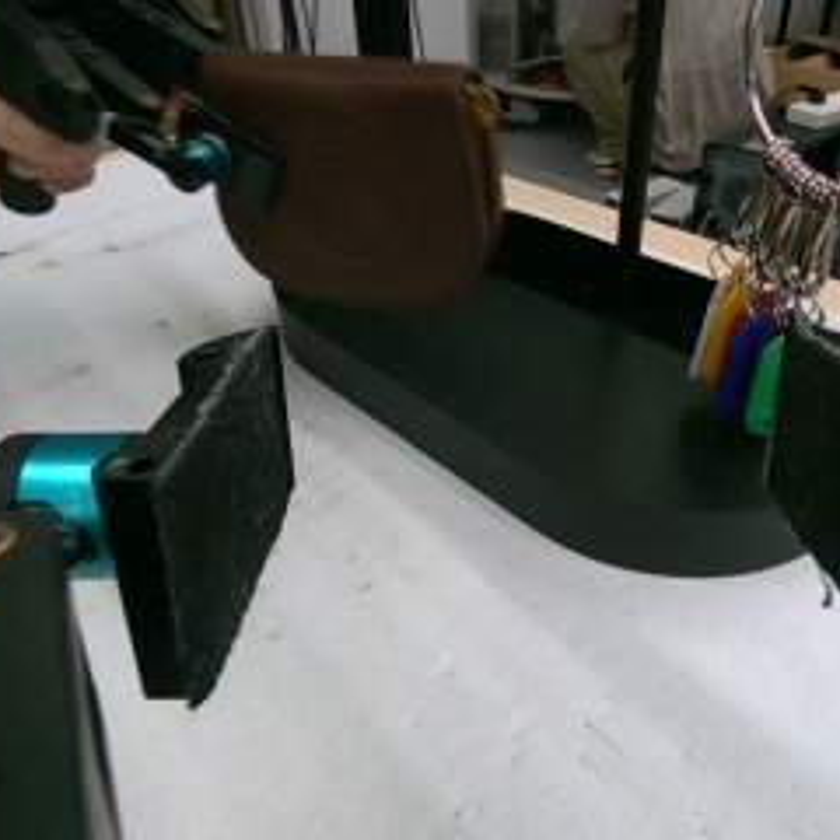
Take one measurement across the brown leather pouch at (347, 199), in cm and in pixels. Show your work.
Physical span ≈ 8.6 cm
Edge pixels: (341, 301), (356, 60)
Span in the image = √((356 − 341)² + (301 − 60)²) = 241 px
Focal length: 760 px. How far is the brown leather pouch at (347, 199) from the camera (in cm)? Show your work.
Distance from the camera = focal length × physical span / span in the image = 760 × 8.6 / 241 = 27.1 cm
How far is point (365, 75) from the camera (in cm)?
23.6
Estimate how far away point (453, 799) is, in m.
0.20
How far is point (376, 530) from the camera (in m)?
0.27
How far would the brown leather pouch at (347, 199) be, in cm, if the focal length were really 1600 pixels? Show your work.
Distance from the camera = focal length × physical span / span in the image = 1600 × 8.6 / 241 = 57.1 cm
